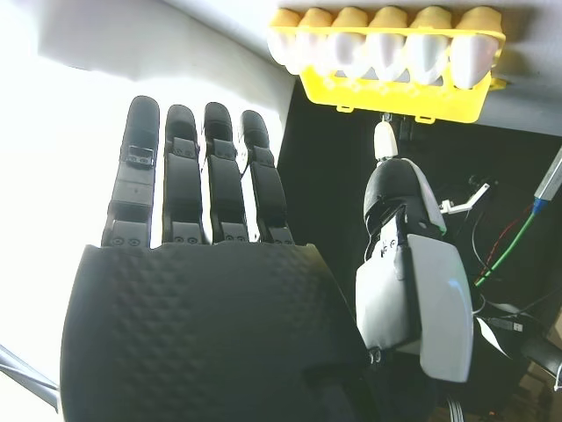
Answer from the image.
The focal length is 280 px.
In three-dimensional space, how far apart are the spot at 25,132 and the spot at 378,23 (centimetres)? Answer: 41.1 cm
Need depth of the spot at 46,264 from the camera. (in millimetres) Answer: 344 mm
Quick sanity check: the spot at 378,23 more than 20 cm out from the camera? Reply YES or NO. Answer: YES
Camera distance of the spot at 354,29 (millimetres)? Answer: 285 mm
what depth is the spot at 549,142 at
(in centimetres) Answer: 67.9 cm
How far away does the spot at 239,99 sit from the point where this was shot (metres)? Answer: 0.530 m
